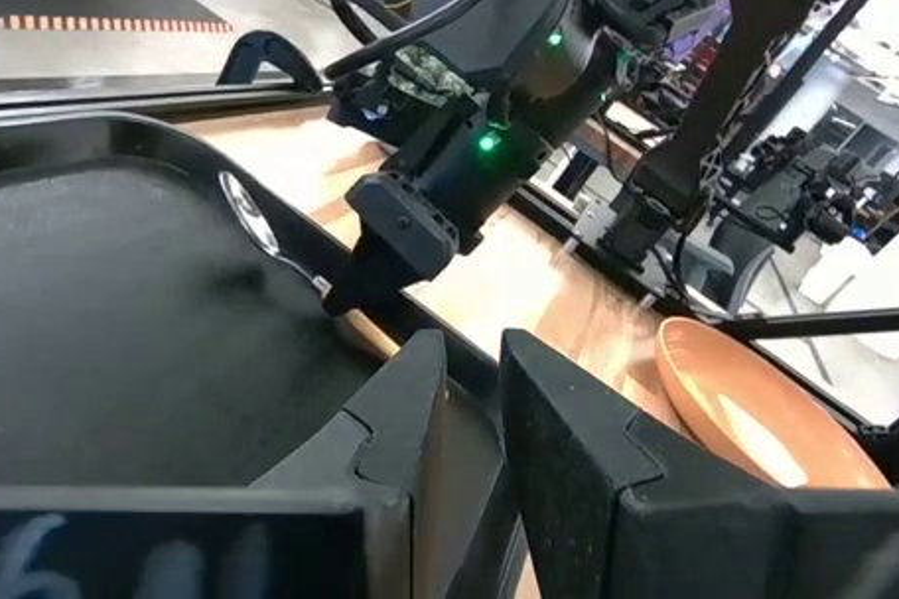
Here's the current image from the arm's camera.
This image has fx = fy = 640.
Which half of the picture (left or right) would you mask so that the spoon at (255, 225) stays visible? right
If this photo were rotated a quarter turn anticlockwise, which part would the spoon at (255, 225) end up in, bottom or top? bottom
